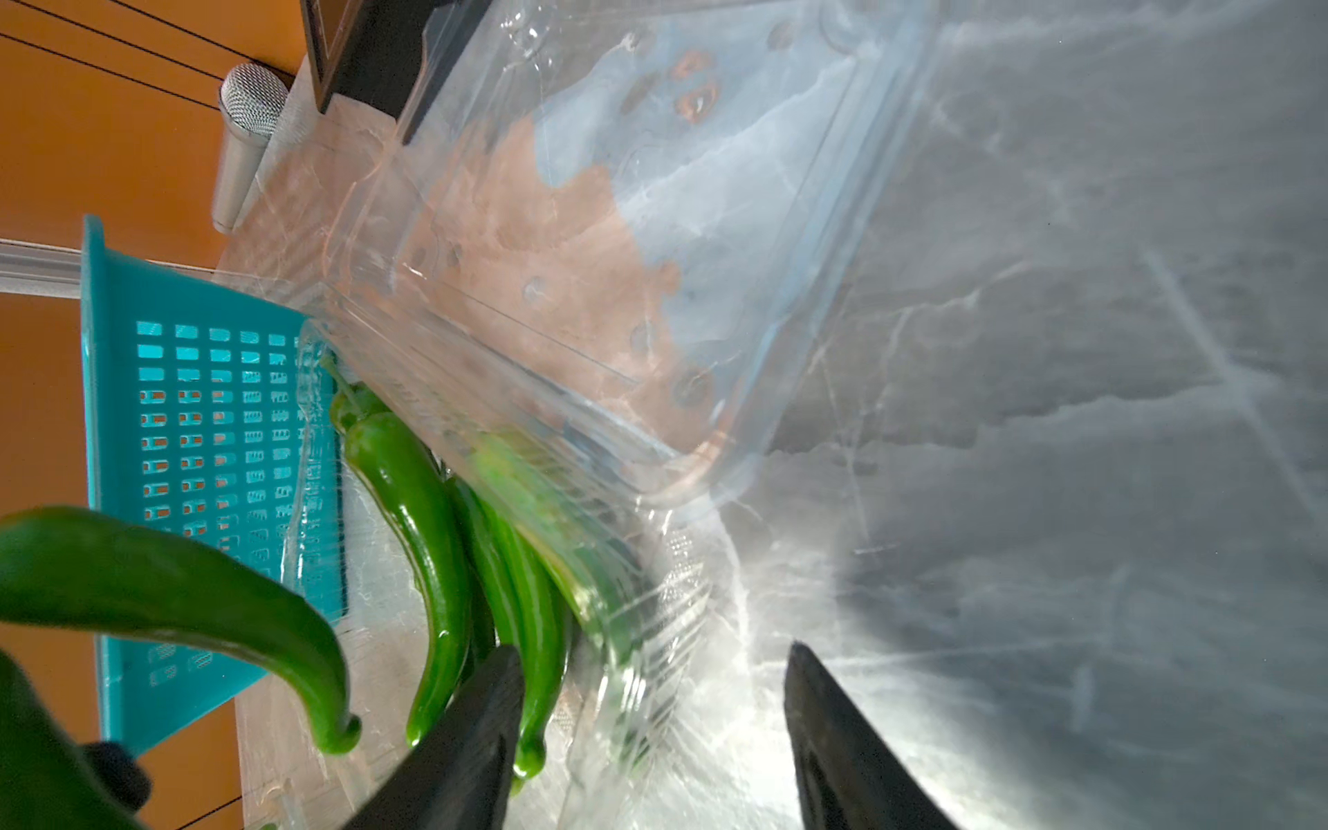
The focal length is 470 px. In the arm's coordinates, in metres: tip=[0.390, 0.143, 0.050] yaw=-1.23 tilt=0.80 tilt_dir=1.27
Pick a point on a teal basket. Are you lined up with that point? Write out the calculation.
Teal basket: at (191, 353)
Where the gripper would land if lowered vertically: (743, 608)
Error right in the image ~ -0.287 m
Error up in the image ~ 0.072 m
Image right, in the arm's axes = (cos(yaw), sin(yaw)) = (cos(-1.23), sin(-1.23)) = (0.334, -0.942)
Image up, in the arm's axes = (-sin(yaw), cos(yaw)) = (0.942, 0.334)
Move = error right * image right + error up * image up = -0.287 * (0.334, -0.942) + 0.072 * (0.942, 0.334) = (-0.028, 0.294) m
Target = tip + move = (0.390, 0.143) + (-0.028, 0.294) = (0.362, 0.437) m
Length of the move = sqrt((-0.028)**2 + 0.294**2) = 0.295 m
Lined up (within 0.02 m)? 0.295 >= 0.02, so no
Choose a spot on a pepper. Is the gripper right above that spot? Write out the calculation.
Pepper: at (104, 575)
Where the gripper would land if lowered vertically: (743, 608)
Error right in the image ~ -0.091 m
Error up in the image ~ 0.016 m
Image right, in the arm's axes = (cos(yaw), sin(yaw)) = (cos(-1.23), sin(-1.23)) = (0.334, -0.942)
Image up, in the arm's axes = (-sin(yaw), cos(yaw)) = (0.942, 0.334)
Move = error right * image right + error up * image up = -0.091 * (0.334, -0.942) + 0.016 * (0.942, 0.334) = (-0.015, 0.091) m
Target = tip + move = (0.390, 0.143) + (-0.015, 0.091) = (0.375, 0.234) m
Length of the move = sqrt((-0.015)**2 + 0.091**2) = 0.092 m
Lined up (within 0.02 m)? 0.092 >= 0.02, so no
